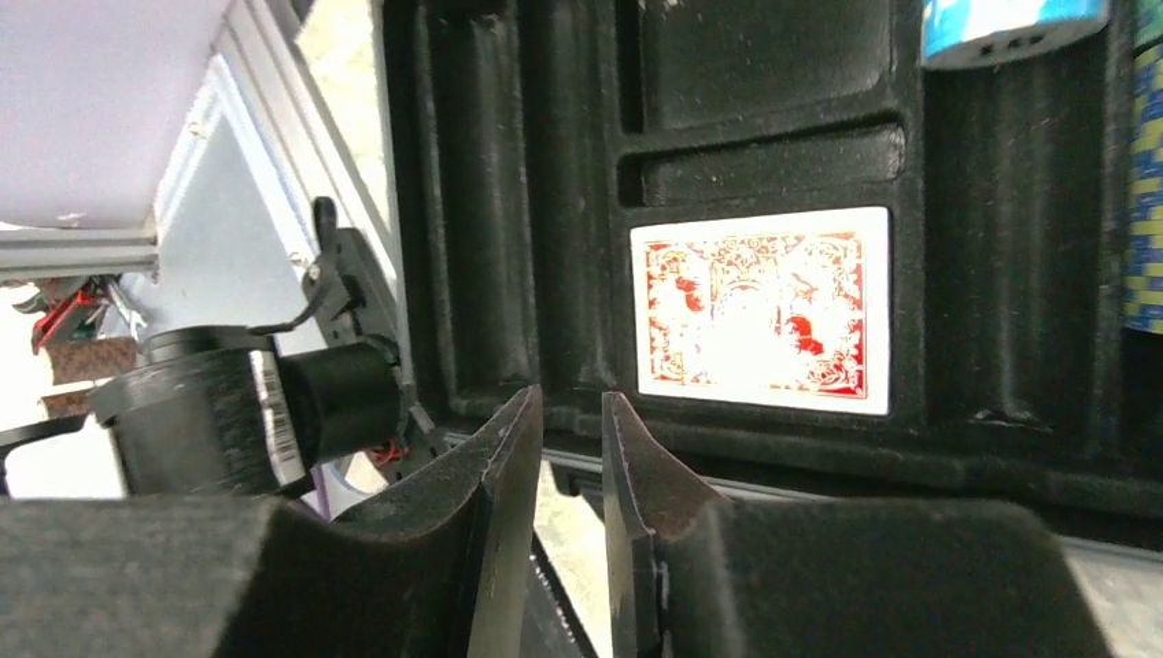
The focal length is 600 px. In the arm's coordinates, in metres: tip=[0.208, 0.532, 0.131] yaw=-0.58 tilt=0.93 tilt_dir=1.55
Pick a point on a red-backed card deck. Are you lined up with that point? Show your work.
Red-backed card deck: at (763, 309)
Spot straight below the gripper: (712, 355)
Gap right in the image ≈ 0.018 m
Gap up in the image ≈ 0.018 m
Image right, in the arm's axes = (cos(yaw), sin(yaw)) = (cos(-0.58), sin(-0.58)) = (0.836, -0.548)
Image up, in the arm's axes = (-sin(yaw), cos(yaw)) = (0.548, 0.836)
Move = gap right × image right + gap up × image up = 0.018 × (0.836, -0.548) + 0.018 × (0.548, 0.836) = (0.025, 0.005) m
Target = tip + move = (0.208, 0.532) + (0.025, 0.005) = (0.233, 0.537) m
Distance to move = √(0.025² + 0.005²) = 0.025 m
Lined up (within 0.02 m)? 0.025 ≥ 0.02, so no
